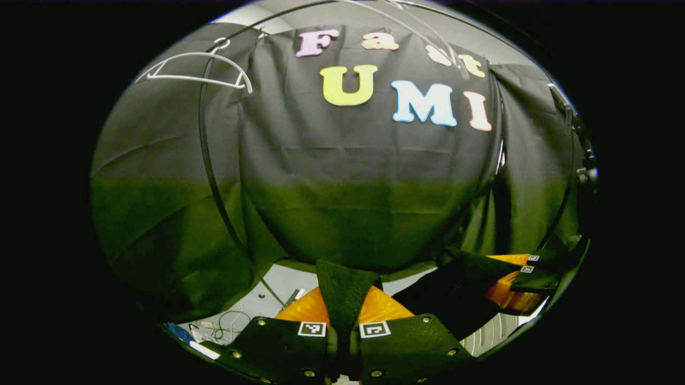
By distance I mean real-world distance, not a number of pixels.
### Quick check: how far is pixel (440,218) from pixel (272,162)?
In the real scene, pixel (440,218) and pixel (272,162) are separated by 46.5 inches, point to point.

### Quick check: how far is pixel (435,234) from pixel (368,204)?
In the real scene, pixel (435,234) and pixel (368,204) are separated by 23.5 inches, point to point.

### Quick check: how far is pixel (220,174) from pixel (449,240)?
In the real scene, pixel (220,174) and pixel (449,240) are separated by 67.5 inches, point to point.

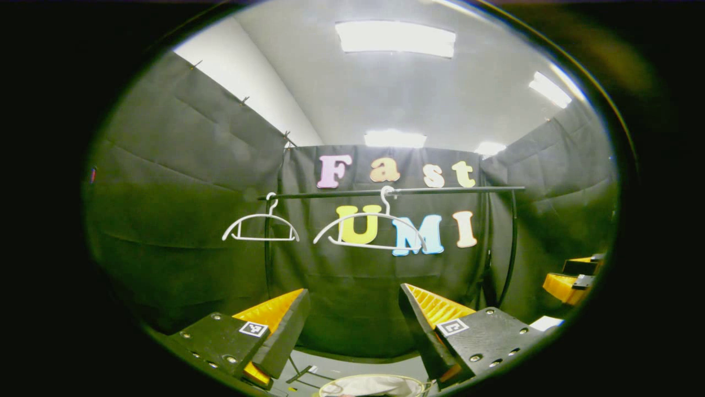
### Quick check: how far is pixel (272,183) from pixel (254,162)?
In the real scene, pixel (272,183) and pixel (254,162) are separated by 10.0 inches, point to point.

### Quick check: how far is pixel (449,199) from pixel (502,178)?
In the real scene, pixel (449,199) and pixel (502,178) are separated by 18.4 inches, point to point.

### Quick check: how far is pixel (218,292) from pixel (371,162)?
In the real scene, pixel (218,292) and pixel (371,162) are separated by 57.2 inches, point to point.

